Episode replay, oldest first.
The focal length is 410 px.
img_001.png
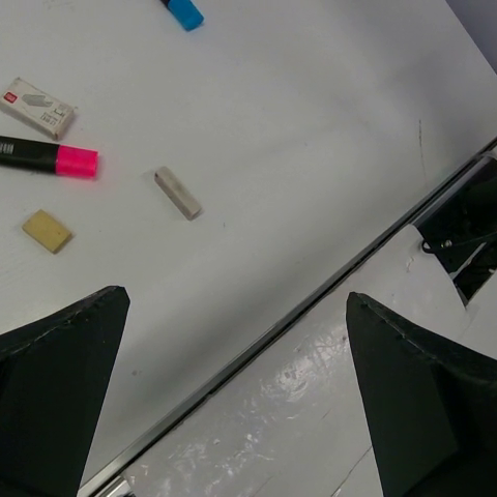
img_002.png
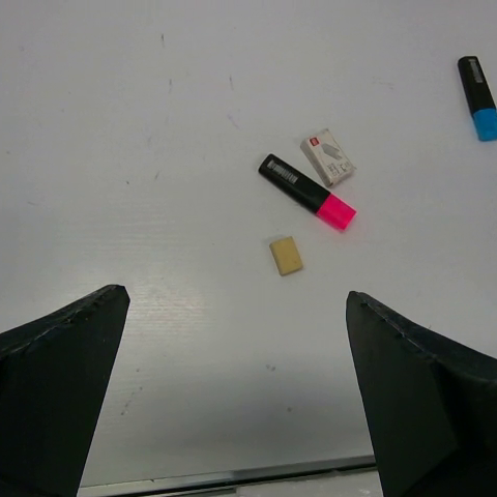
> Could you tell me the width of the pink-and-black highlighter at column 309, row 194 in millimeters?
25 mm
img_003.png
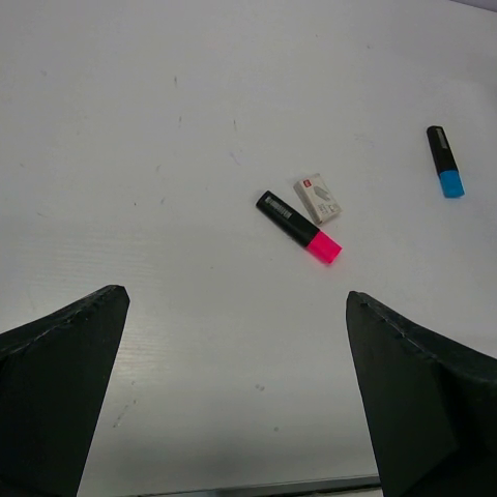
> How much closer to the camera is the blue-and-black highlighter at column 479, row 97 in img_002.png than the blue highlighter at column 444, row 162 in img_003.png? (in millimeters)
75 mm
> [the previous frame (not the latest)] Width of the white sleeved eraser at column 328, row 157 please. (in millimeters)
33 mm
